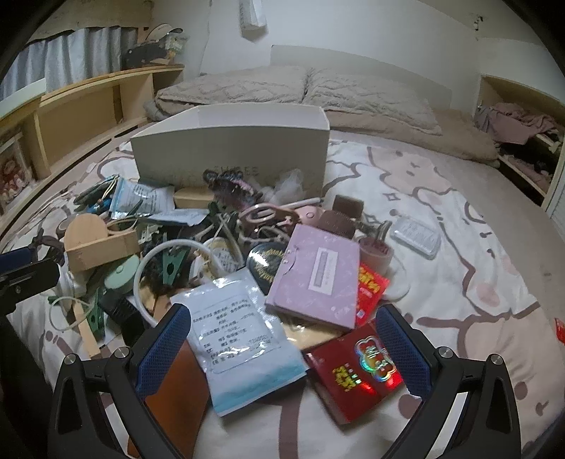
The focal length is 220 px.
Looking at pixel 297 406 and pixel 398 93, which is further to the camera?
pixel 398 93

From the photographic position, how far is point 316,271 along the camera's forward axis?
0.175 metres

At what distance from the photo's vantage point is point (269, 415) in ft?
0.370

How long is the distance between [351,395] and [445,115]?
4.714 ft

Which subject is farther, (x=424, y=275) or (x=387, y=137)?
(x=387, y=137)

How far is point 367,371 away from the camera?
0.394ft

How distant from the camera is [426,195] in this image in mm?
372

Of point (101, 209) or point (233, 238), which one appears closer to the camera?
point (233, 238)

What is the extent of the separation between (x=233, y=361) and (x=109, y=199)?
306mm

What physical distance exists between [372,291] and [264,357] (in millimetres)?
110

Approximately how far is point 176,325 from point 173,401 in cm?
5.8

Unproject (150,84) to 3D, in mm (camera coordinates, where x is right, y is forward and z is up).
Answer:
(-686, 735, 811)

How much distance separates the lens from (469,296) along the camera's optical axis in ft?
0.635

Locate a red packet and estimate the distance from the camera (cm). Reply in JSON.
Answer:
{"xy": [356, 370], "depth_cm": 12.0}

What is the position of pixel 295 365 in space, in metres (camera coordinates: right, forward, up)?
(0.007, 0.123, -0.077)

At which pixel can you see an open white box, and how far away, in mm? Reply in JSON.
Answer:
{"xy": [230, 155], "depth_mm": 271}

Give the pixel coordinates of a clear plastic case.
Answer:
(416, 234)

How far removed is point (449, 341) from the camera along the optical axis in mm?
152

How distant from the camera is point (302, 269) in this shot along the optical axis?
175 mm

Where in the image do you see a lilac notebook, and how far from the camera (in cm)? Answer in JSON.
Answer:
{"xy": [314, 278], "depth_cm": 16.9}

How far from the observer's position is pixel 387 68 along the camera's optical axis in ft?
2.775
